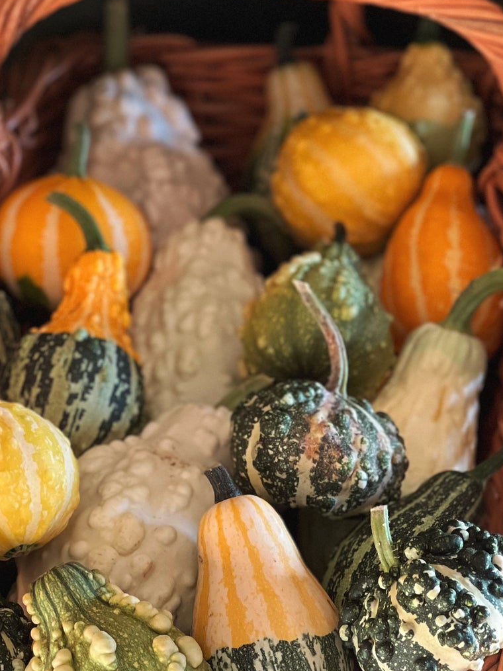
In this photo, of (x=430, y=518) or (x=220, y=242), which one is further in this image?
(x=220, y=242)

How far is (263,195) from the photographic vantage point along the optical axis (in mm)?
1196

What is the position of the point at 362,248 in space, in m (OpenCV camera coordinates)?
(0.09, -0.07, 1.15)

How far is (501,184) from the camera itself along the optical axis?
110 centimetres

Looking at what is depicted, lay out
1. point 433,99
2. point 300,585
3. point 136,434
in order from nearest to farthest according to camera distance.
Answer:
point 300,585 < point 136,434 < point 433,99

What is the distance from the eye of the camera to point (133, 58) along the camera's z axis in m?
1.26

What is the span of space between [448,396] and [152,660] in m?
0.34

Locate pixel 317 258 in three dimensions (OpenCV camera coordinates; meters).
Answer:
(0.05, -0.06, 1.00)

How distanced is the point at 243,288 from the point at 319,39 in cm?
45

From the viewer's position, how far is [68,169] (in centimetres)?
113

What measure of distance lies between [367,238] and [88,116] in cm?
27

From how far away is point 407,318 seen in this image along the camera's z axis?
109 cm

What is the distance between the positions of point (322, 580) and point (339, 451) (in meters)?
0.10

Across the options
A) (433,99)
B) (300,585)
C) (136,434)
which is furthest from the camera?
(433,99)

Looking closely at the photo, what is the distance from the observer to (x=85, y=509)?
0.86 meters

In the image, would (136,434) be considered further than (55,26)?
No

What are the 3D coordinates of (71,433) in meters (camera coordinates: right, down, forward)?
(-0.12, 0.07, 0.93)

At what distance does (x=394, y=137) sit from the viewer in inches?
44.0

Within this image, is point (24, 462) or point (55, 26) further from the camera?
point (55, 26)

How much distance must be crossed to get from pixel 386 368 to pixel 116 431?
0.21 metres

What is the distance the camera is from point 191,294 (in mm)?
1058

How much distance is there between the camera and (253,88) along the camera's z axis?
1.29 metres

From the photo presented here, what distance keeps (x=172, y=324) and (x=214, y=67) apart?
0.34 meters
